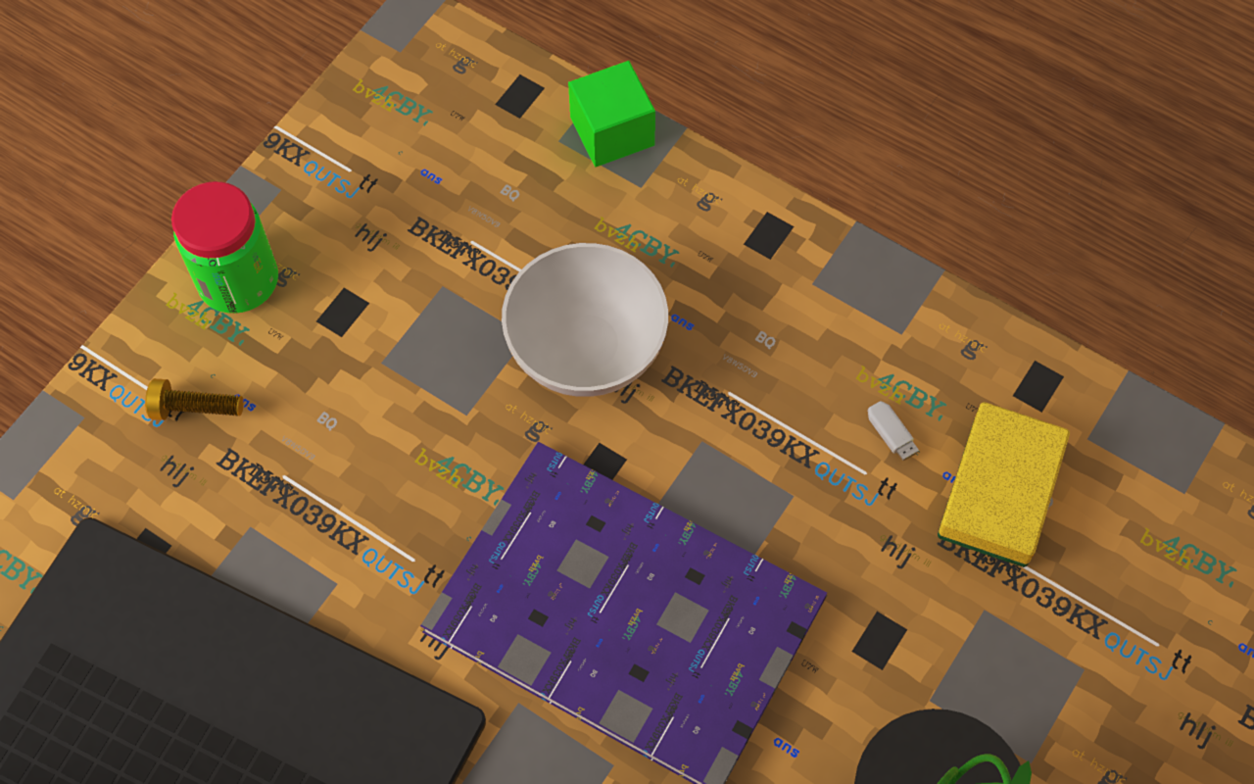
Q1. What is the depth value of the book at (625,615)? Measure in m. Answer in a sentence.
A1. Along the camera's viewing axis, the book at (625,615) is 1.26m out.

Q2. Please report the distance between the lens and the bolt at (187,401). Measure in m. Tell me briefly.
A2. The bolt at (187,401) is at a depth of 1.33m.

Q3. I'd like the distance from the camera to the spot at pixel (422,281). Measure in m. Answer in a sentence.
A3. Along the camera's viewing axis, the spot at pixel (422,281) is 1.40m out.

Q4. What depth would a depth sensor at the camera report for the jar at (224,247)? Measure in m. Answer in a sentence.
A4. The estimated depth of the jar at (224,247) from the camera is 1.30m.

Q5. Guess how far the spot at pixel (430,153) is from the lens. Measure in m. Answer in a sentence.
A5. The spot at pixel (430,153) appears at a camera distance of 1.45m.

Q6. Tell me the distance from the viewpoint to the spot at pixel (212,633). Measure in m. Answer in a sentence.
A6. The distance from the camera to the spot at pixel (212,633) comes out to 1.26m.

